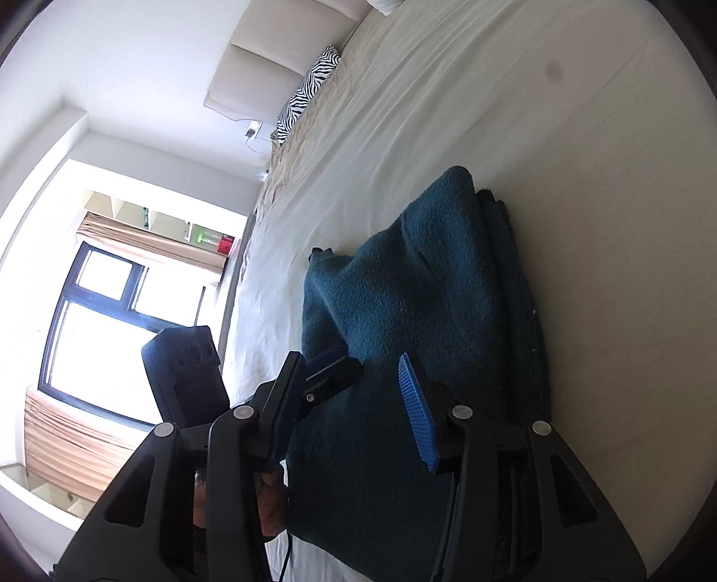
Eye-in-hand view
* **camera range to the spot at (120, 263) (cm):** 251
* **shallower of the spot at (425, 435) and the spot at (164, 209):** spot at (425, 435)
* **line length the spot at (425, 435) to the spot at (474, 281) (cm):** 9
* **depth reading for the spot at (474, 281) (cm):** 14
